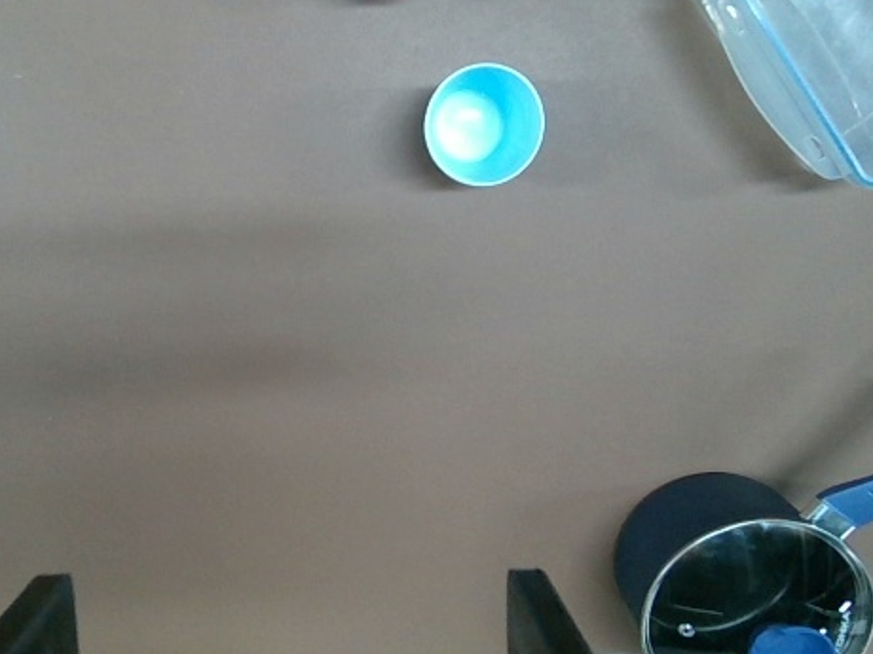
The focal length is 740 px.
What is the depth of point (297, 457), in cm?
61.9
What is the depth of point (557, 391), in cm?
59.6
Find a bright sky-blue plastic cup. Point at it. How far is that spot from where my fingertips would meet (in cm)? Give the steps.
Where the fingertips would meet: pixel (294, 581), depth ≈ 16.4 cm
Bright sky-blue plastic cup: pixel (482, 126), depth ≈ 53.8 cm
Ahead = object depth - fingertip depth = 53.8 - 16.4 = 37.4 cm
Right of the fingertips ≈ 11.4 cm
Down from the fingertips ≈ -19.8 cm
Total distance = sqrt(ahead^2 + right^2 + down^2) = sqrt(37.4^2 + 11.4^2 + (-19.8)^2) = 43.8 cm
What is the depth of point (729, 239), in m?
0.561
